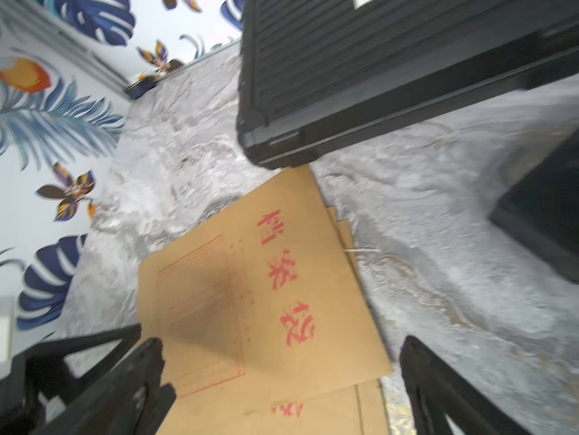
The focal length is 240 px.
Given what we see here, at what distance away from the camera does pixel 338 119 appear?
0.254 meters

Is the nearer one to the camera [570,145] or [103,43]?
[570,145]

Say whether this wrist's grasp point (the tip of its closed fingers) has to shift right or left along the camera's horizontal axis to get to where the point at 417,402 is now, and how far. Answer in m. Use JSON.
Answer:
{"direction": "right", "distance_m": 0.047}

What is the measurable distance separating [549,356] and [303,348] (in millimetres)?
194

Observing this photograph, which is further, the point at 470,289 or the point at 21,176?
the point at 21,176

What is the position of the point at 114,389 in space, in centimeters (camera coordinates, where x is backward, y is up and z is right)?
(-6.9, -4.6, -5.0)

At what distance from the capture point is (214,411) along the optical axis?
0.288 meters

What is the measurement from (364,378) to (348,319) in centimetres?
4.8

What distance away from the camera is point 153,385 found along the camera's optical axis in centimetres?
8.9

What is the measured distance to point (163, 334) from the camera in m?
0.359

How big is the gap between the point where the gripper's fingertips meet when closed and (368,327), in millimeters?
169

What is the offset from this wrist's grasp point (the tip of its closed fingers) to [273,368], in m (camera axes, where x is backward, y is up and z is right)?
(-0.174, -0.106, -0.016)

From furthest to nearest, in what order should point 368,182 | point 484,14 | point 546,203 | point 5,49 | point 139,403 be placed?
point 5,49, point 368,182, point 484,14, point 546,203, point 139,403

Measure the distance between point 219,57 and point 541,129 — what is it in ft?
1.796

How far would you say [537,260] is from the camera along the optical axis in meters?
0.199

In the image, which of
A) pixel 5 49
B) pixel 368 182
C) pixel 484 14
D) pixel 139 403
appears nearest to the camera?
pixel 139 403

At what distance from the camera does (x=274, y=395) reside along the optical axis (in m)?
0.261

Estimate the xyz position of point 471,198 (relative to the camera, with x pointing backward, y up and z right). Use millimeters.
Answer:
(-231, 17, 170)

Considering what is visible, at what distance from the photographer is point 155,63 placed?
0.619m

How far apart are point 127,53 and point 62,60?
0.155 metres

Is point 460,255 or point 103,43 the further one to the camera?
point 103,43

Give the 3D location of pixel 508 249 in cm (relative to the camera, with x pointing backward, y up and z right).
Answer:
(-20.9, -2.5, 18.4)

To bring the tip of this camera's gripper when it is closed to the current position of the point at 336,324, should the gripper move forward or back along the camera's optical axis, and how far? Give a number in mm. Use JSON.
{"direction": "forward", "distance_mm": 155}

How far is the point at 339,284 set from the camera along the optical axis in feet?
0.856

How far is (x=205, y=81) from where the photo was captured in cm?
52.0

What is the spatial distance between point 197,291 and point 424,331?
288 mm

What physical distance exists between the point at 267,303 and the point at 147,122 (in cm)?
54.8
